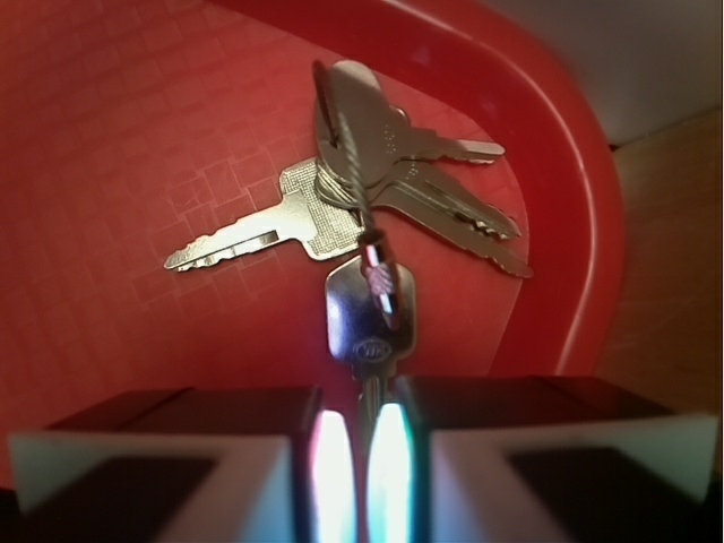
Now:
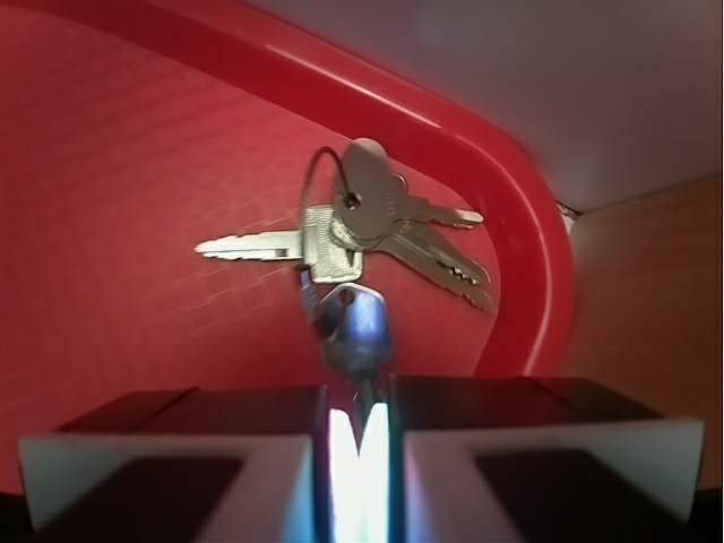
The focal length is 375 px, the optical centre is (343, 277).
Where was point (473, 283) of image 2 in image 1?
[500, 239]
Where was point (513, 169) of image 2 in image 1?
[543, 83]
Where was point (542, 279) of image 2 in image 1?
[586, 224]
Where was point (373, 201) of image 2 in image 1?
[368, 138]
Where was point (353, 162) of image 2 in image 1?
[338, 87]
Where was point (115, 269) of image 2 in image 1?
[47, 248]
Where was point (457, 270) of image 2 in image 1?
[480, 224]
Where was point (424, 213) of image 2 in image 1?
[433, 148]
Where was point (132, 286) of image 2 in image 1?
[70, 268]
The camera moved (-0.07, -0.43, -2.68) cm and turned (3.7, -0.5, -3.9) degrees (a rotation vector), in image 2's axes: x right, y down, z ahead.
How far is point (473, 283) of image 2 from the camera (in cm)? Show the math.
In image 1: (500, 239)
Lens distortion: small
With the camera's turn undone = (500, 239) rotated by (-3.7, 0.5, 3.9) degrees = (505, 274)
Parallax in x = 505 - 473 = 32 px
Pixels from centre = 505 - 343 = 162 px
Depth = (focal length × move right - pixels from centre × move ahead) / parallax = (375 × (-0.07) - 162 × (-2.68)) / 32 = (-26.25 - (-434.16)) / 32 = 407.91 / 32 = 12.7 cm
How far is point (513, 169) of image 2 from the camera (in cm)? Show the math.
In image 1: (543, 83)
Lens distortion: too large to triangulate
Depth by eye ≈ 11.9 cm
